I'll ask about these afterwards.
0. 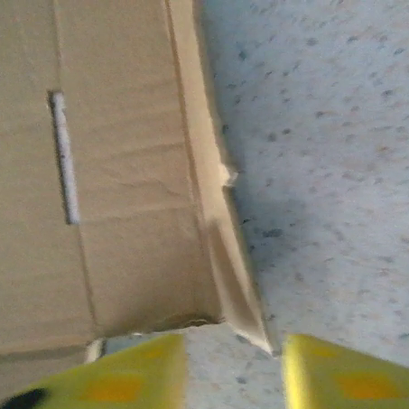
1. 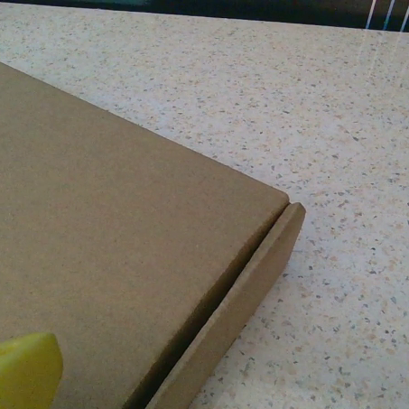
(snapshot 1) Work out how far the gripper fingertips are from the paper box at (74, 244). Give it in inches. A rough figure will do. The paper box at (74, 244) lies roughly 3 inches from the fingertips.
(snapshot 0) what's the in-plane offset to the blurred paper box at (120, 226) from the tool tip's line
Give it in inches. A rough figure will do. You point straight at the blurred paper box at (120, 226) after moving 2 inches left and 0 inches up.
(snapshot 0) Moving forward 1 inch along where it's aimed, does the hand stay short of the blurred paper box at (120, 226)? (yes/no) Yes.
